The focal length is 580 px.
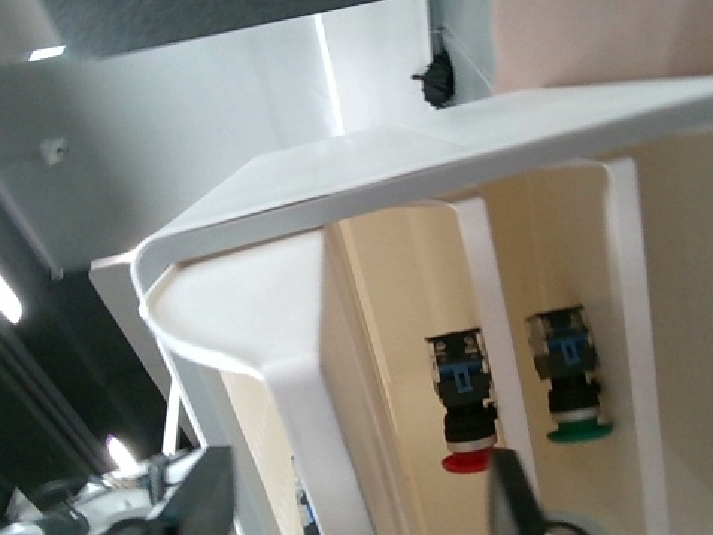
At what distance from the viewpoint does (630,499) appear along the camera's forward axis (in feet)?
1.027

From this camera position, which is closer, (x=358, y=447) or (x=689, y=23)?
(x=358, y=447)

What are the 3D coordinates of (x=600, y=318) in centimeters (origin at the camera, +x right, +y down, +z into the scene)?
(13.4, 2.8, 30.7)

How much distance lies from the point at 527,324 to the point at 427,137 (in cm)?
12.7

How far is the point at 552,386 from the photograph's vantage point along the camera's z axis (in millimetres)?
346

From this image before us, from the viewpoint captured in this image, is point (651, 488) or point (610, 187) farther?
point (651, 488)

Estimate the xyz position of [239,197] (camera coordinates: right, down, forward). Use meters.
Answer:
(-0.056, -0.034, 0.283)

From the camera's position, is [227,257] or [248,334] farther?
[227,257]

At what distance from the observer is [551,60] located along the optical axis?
511 millimetres

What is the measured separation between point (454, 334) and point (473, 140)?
4.41 inches

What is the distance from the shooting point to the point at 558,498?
1.157 feet

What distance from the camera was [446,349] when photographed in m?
0.319

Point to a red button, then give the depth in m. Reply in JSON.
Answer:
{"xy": [463, 416], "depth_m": 0.322}

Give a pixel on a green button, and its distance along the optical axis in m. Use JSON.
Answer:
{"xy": [572, 388], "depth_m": 0.336}

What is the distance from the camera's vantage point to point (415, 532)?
30.7cm

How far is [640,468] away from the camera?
0.289 m

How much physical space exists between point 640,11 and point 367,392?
300 mm

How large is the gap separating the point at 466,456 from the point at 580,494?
0.305 ft

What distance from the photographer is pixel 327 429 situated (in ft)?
0.530
